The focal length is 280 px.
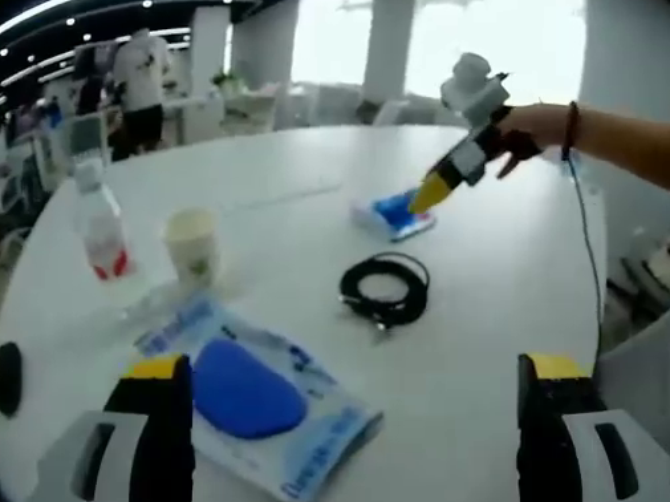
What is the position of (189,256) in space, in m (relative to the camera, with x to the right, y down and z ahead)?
(-0.151, 0.007, 0.264)

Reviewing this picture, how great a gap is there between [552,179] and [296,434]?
1.361m

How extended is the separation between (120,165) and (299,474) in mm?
960

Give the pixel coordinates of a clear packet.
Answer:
(323,429)

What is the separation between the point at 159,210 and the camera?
1.493 ft

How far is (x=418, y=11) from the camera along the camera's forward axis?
1.991 m

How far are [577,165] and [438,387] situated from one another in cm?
159.4

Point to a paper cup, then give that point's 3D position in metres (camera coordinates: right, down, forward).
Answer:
(193, 246), at (-0.144, -0.003, 0.260)

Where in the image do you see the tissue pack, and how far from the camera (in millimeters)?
[393,211], 452 millimeters

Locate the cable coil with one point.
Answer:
(385, 287)

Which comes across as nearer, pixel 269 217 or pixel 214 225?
pixel 214 225

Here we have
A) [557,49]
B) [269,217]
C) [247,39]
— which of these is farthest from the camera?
[247,39]

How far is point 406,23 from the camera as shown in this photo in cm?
213.7

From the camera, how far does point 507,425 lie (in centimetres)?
18.2

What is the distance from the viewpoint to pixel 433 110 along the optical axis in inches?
93.63

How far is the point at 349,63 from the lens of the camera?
2.979 m

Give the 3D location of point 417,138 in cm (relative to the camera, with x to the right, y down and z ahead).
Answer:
(36.7, -50.4, 116.1)

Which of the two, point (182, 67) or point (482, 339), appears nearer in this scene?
point (482, 339)

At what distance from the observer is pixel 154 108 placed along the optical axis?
1.833m

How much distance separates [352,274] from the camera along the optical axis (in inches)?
13.53

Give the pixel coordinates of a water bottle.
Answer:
(101, 222)

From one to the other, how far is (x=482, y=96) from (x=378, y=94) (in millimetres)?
2997
